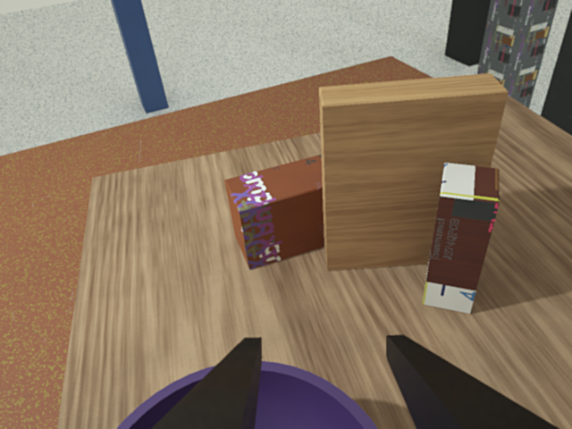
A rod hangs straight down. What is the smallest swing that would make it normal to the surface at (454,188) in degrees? 0°
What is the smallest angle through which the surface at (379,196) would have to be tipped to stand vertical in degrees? 0°
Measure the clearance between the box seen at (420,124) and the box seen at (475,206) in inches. 0.2 inches
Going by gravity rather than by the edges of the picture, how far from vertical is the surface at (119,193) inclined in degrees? 90°
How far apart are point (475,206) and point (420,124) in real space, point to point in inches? 1.9 inches
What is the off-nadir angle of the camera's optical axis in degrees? 51°
